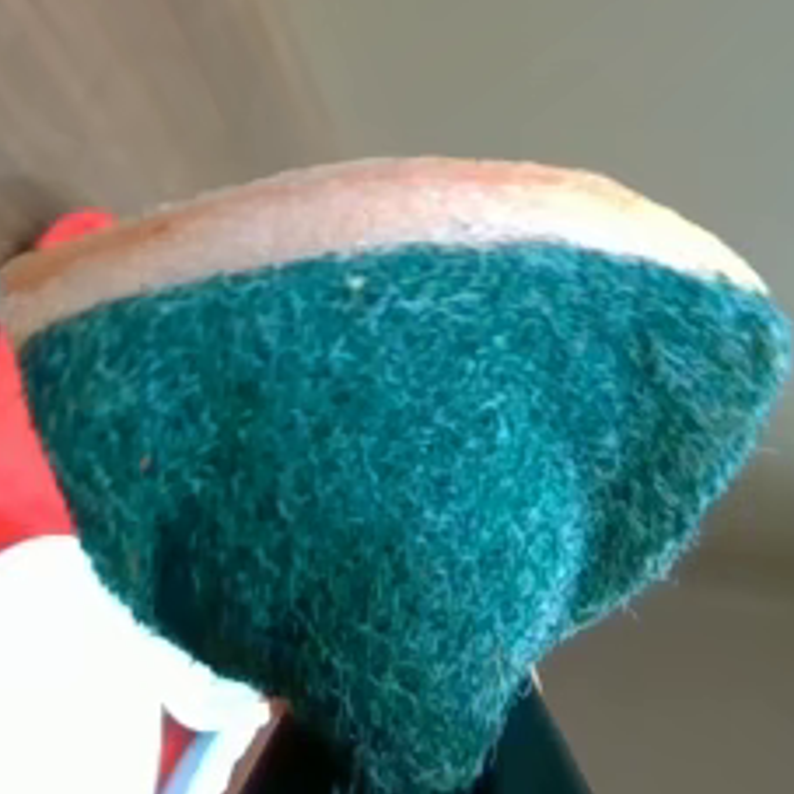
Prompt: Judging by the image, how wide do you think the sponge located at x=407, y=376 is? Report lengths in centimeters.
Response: 4.6 cm

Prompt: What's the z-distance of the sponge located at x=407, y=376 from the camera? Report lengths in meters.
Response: 0.075 m

